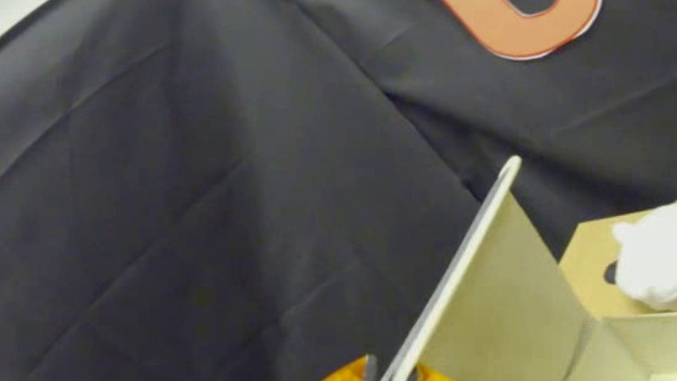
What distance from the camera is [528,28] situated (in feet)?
2.052

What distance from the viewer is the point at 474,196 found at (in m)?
1.001

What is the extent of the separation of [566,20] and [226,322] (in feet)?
3.297

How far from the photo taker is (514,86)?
0.735 m

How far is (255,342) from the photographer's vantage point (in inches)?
34.08

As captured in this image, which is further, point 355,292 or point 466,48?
point 355,292

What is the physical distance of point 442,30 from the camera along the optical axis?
0.771 meters

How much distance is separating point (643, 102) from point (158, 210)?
40.05 inches

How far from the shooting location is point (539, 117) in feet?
2.422

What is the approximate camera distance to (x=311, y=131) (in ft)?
3.060

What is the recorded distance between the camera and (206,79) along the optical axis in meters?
0.891

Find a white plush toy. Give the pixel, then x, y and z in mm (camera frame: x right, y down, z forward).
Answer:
[672,253], at (390, 91, 342)

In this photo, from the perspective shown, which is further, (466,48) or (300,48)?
(300,48)

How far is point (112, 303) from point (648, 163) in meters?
1.206

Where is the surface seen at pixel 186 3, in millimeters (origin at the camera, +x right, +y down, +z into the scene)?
(-428, -558, 892)

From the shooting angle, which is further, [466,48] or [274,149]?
[274,149]

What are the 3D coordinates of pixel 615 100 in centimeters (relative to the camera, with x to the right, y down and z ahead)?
(50.0, -19.2, 58.1)

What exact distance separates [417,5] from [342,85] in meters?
0.296
